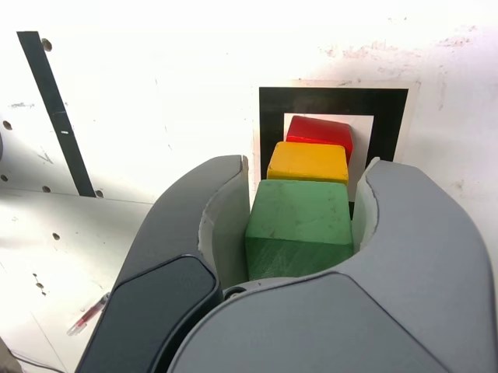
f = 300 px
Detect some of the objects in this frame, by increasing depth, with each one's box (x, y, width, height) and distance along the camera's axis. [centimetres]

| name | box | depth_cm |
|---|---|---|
| red block | [286, 116, 67, 48] | 19.6 |
| red pen | [67, 293, 43, 43] | 42.7 |

